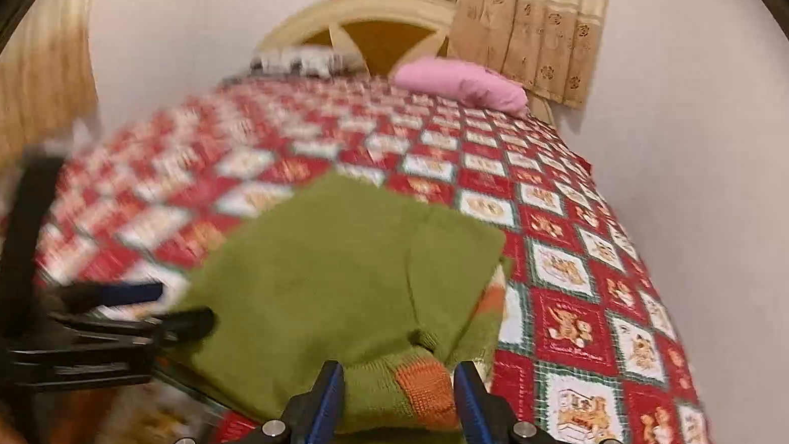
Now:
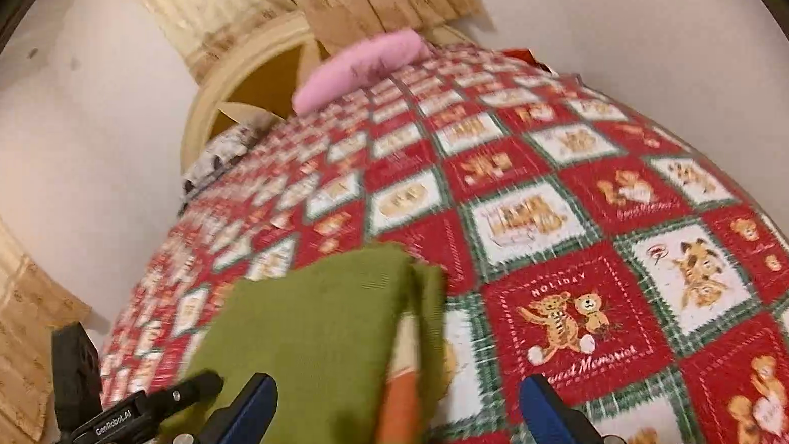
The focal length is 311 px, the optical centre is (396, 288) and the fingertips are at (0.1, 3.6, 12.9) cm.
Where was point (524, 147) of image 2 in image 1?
[573, 232]
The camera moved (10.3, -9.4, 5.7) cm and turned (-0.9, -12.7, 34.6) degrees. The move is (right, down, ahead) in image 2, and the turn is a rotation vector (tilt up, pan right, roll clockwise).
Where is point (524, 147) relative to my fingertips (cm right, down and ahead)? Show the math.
Same point in image 1: (573, 232)
Lens distortion: too large to triangulate
Depth by eye ≈ 25.9 cm
Right of the camera ≈ 12.4 cm
Down from the camera ≈ -13.6 cm
From the fingertips = (right, down, depth) - fingertips = (12.4, -13.6, 25.9) - (0.1, 3.6, 12.9) = (12.3, -17.2, 13.0) cm
Between the fingers? no
